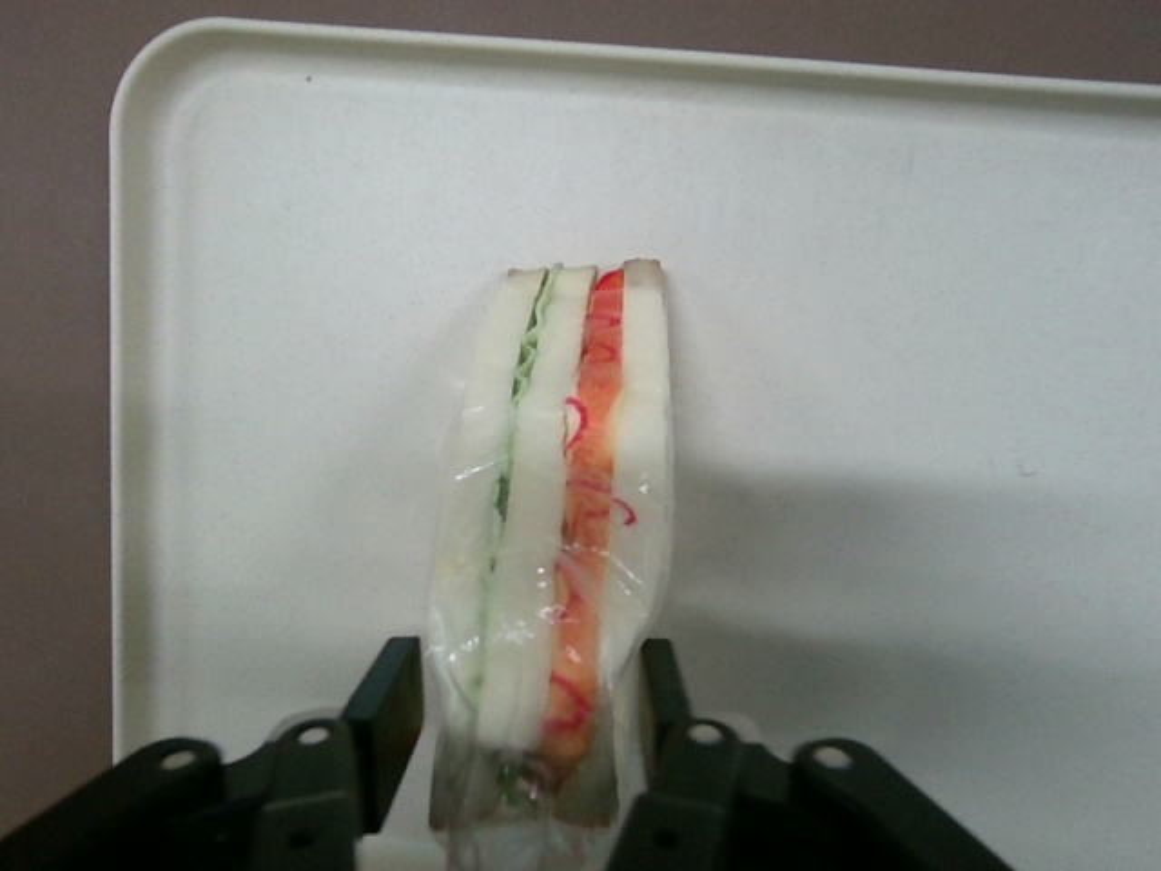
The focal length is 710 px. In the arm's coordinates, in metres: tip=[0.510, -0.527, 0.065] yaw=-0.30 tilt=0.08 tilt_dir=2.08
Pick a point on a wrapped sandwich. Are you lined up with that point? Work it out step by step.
Wrapped sandwich: pixel (554, 543)
Spot straight below the gripper: (533, 670)
Error right in the image ≈ 0.007 m
Error up in the image ≈ 0.034 m
Image right, in the arm's axes = (cos(yaw), sin(yaw)) = (cos(-0.30), sin(-0.30)) = (0.955, -0.296)
Image up, in the arm's axes = (-sin(yaw), cos(yaw)) = (0.296, 0.955)
Move = error right × image right + error up × image up = 0.007 × (0.955, -0.296) + 0.034 × (0.296, 0.955) = (0.017, 0.030) m
Goal = tip + move = (0.510, -0.527) + (0.017, 0.030) = (0.527, -0.497) m
Length of the move = √(0.017² + 0.030²) = 0.034 m
Lined up (within 0.02 m)? 0.034 ≥ 0.02, so no
